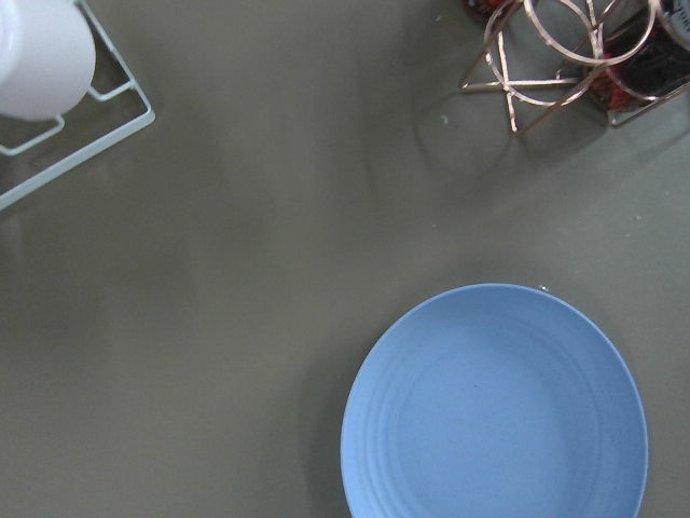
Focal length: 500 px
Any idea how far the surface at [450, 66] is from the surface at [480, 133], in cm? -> 6.2
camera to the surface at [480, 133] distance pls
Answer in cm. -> 41.2
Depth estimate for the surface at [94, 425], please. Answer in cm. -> 34.7
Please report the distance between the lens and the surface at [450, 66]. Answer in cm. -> 41.6
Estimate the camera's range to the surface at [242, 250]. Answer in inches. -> 14.8
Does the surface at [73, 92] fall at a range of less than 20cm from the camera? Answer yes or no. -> No
